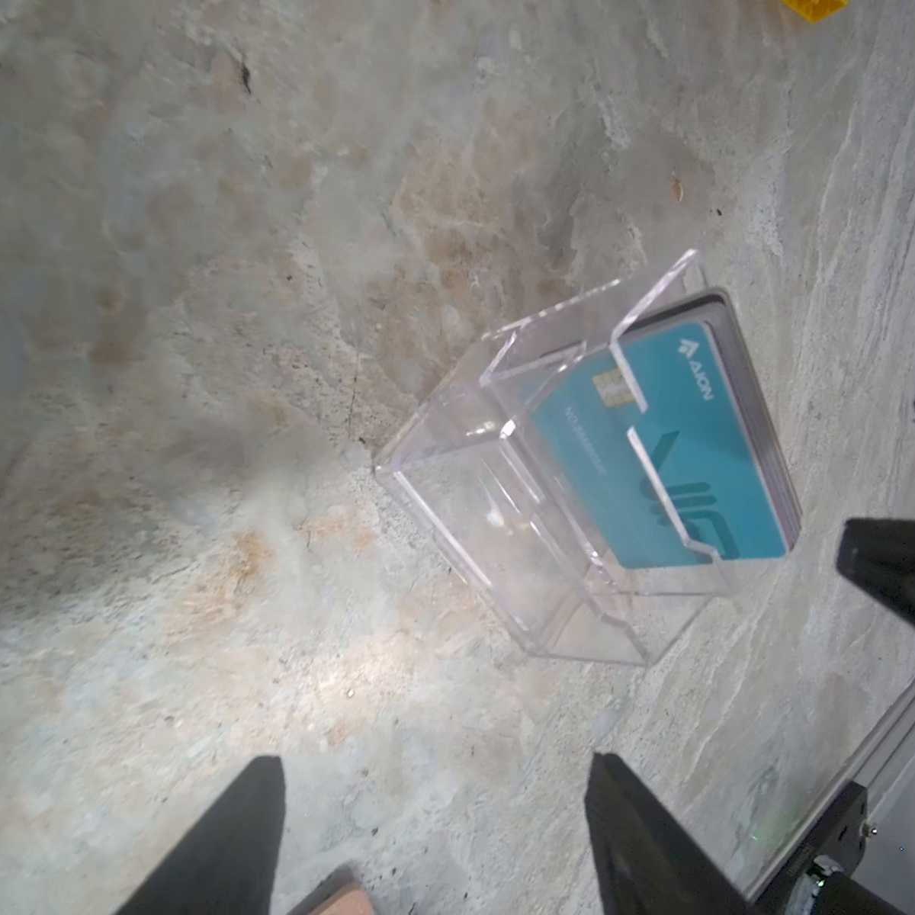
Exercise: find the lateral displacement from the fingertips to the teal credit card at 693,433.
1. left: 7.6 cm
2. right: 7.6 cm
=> 2
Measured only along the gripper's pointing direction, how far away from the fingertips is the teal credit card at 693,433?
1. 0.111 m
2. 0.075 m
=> 2
